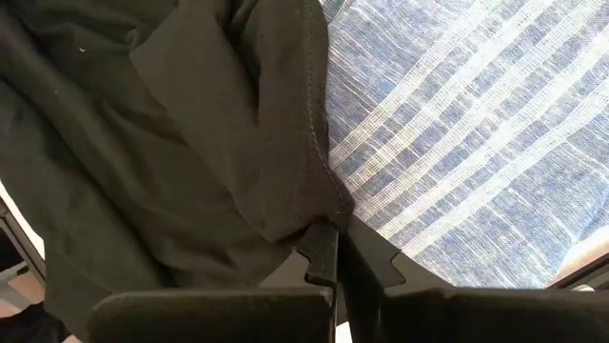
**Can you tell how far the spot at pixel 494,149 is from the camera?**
161 mm.

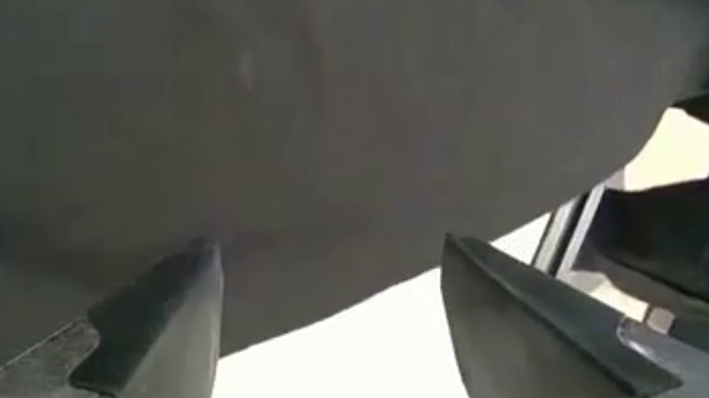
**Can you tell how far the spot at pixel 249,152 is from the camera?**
169 mm.

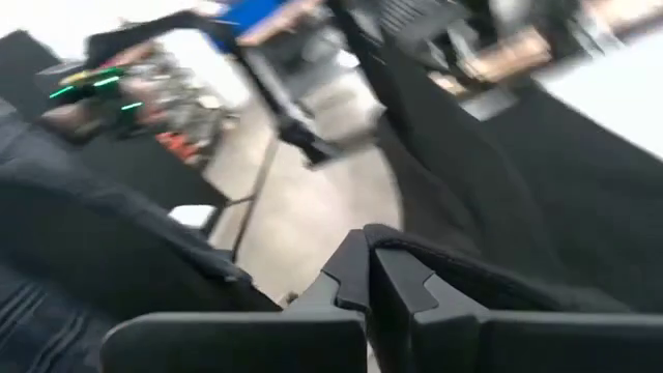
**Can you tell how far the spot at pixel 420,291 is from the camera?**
67 mm.

